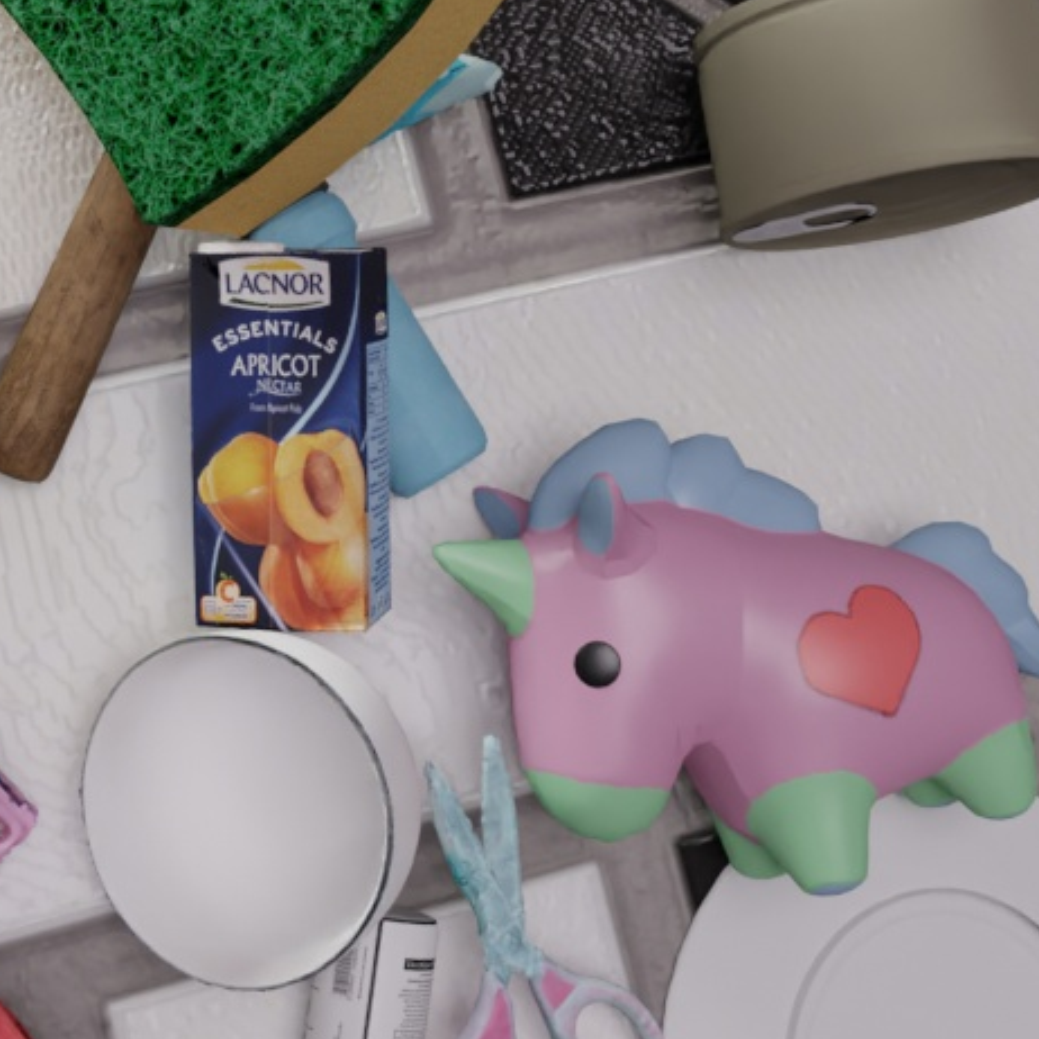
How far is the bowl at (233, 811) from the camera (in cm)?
68.1
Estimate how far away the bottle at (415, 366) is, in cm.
73.5
